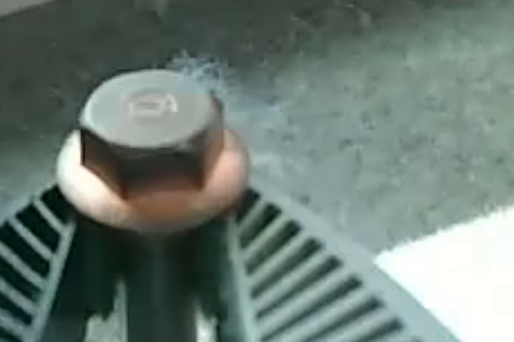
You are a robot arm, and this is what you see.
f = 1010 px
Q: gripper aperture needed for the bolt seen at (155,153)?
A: 0.017 meters
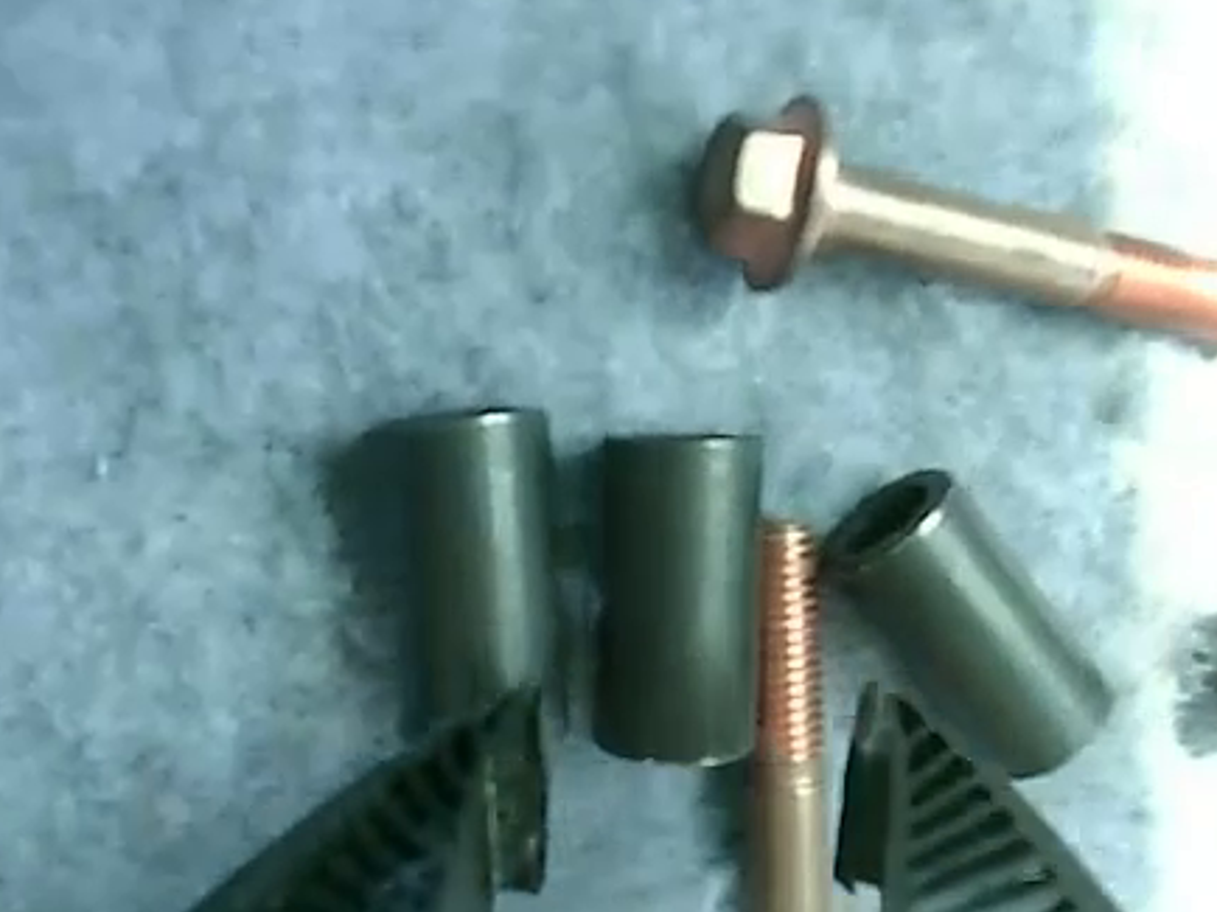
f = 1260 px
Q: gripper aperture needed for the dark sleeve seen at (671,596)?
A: 0.017 meters
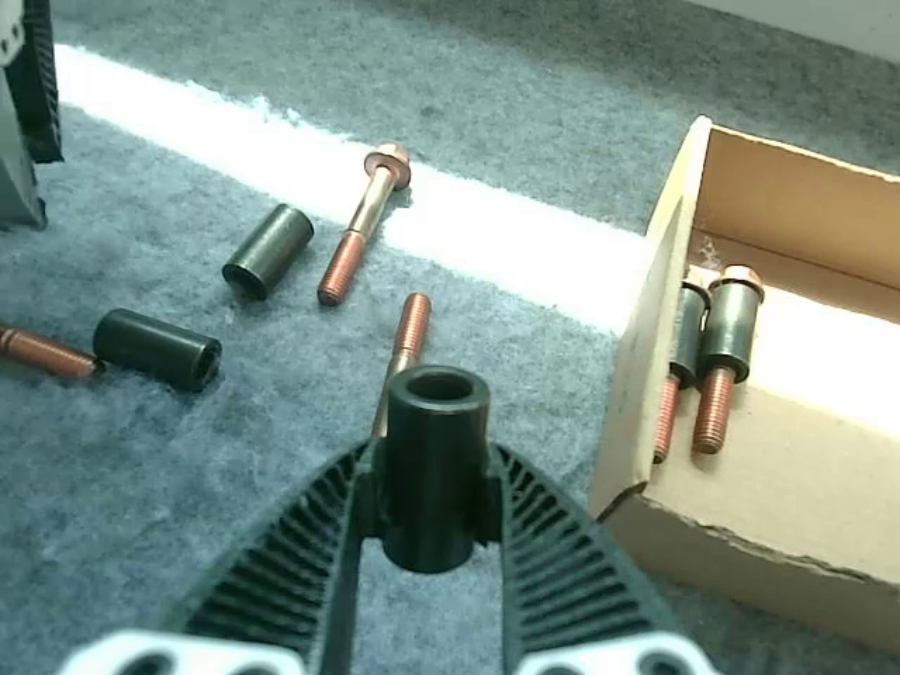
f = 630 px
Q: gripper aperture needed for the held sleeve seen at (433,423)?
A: 0.019 meters
